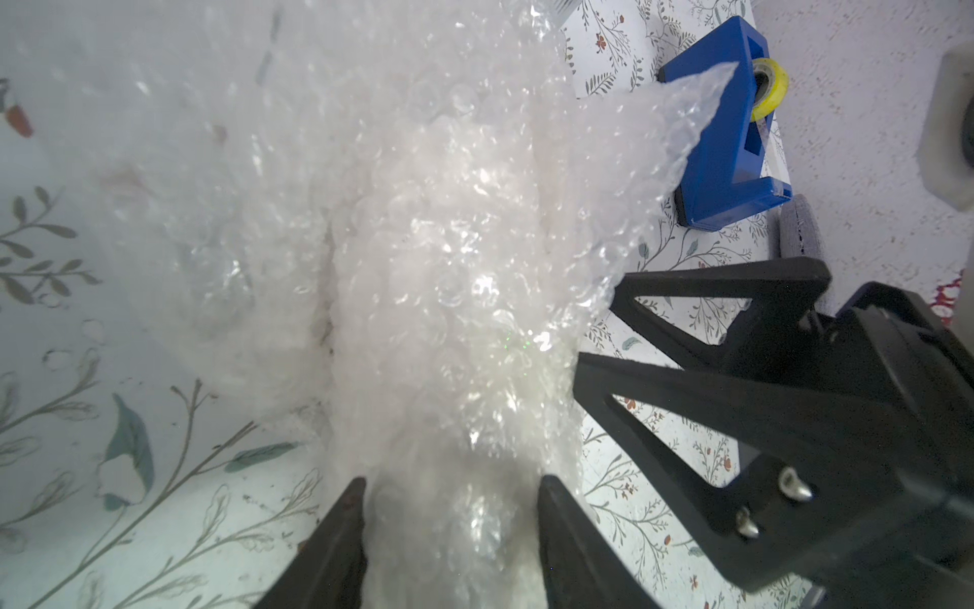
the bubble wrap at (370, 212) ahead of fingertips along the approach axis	0.03 m
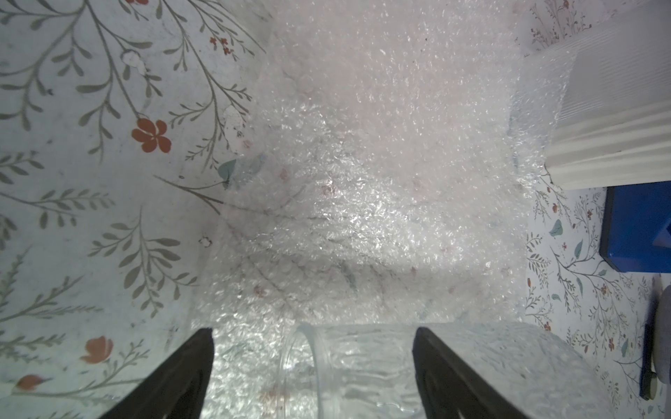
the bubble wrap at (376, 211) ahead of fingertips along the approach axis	0.09 m
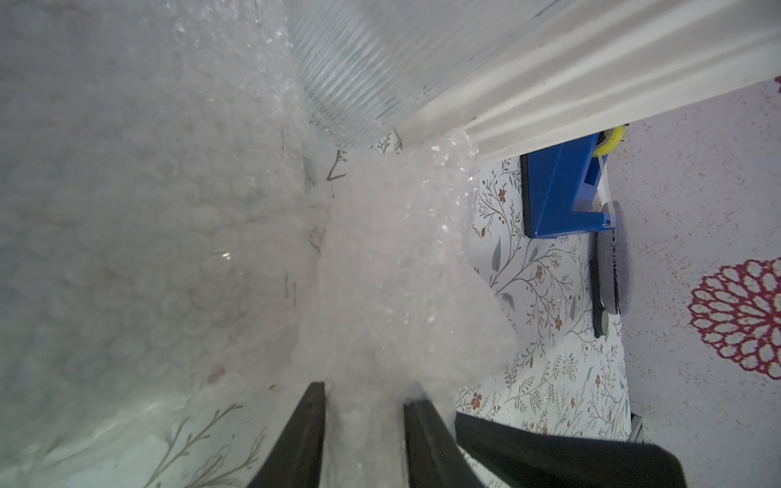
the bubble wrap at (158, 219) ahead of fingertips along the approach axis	0.04 m
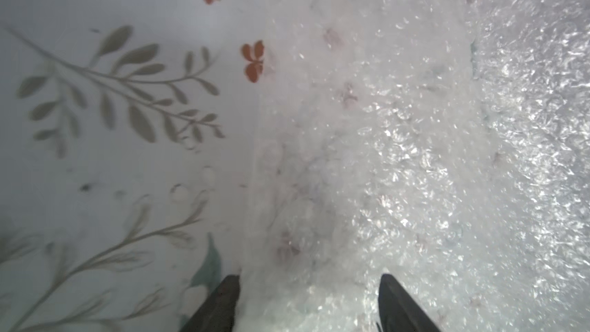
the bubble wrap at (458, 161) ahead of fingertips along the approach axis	0.06 m
